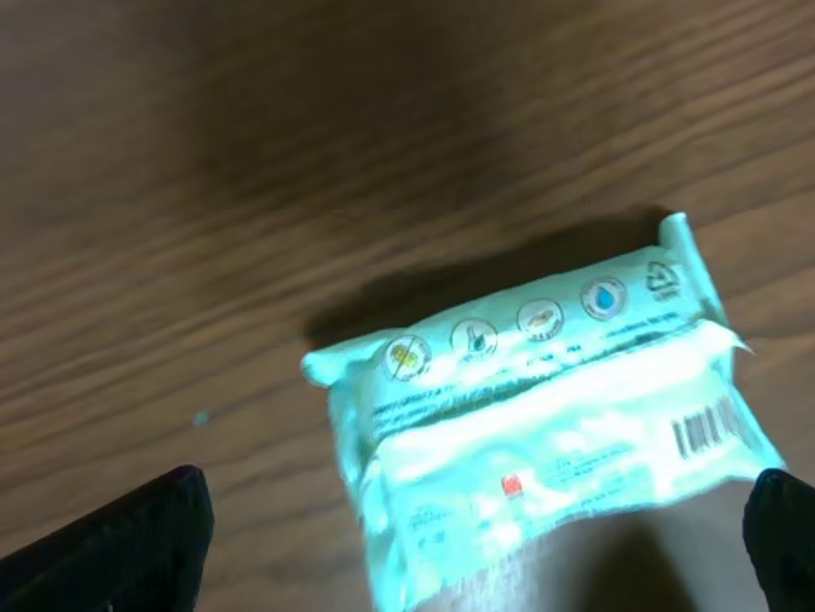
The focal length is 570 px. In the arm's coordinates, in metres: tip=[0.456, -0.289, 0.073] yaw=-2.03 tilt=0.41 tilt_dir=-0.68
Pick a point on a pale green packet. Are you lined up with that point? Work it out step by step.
Pale green packet: at (418, 378)
Where the gripper would land: (449, 416)
Error right in the picture ≈ -0.008 m
Error up in the picture ≈ 0.009 m
Picture right, in the arm's axes = (cos(yaw), sin(yaw)) = (cos(-2.03), sin(-2.03)) = (-0.443, -0.896)
Picture up, in the arm's axes = (-sin(yaw), cos(yaw)) = (0.896, -0.443)
Move = error right · picture right + error up · picture up = -0.008 · (-0.443, -0.896) + 0.009 · (0.896, -0.443) = (0.012, 0.003) m
New position = tip + move = (0.456, -0.289) + (0.012, 0.003) = (0.468, -0.286) m
Distance to move = √(0.012² + 0.003²) = 0.012 m
Lined up (within 0.02 m)? 0.012 < 0.02, so yes
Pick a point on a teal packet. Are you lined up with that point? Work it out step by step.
Teal packet: at (541, 411)
Where the gripper would land: (449, 416)
Error right in the picture ≈ 0.025 m
Error up in the picture ≈ 0.001 m
Picture right, in the arm's axes = (cos(yaw), sin(yaw)) = (cos(-2.03), sin(-2.03)) = (-0.443, -0.896)
Picture up, in the arm's axes = (-sin(yaw), cos(yaw)) = (0.896, -0.443)
Move = error right · picture right + error up · picture up = 0.025 · (-0.443, -0.896) + 0.001 · (0.896, -0.443) = (-0.010, -0.023) m
New position = tip + move = (0.456, -0.289) + (-0.010, -0.023) = (0.446, -0.312) m
Distance to move = √((-0.010)² + (-0.023)²) = 0.025 m
Lined up (within 0.02 m)? 0.025 ≥ 0.02, so no
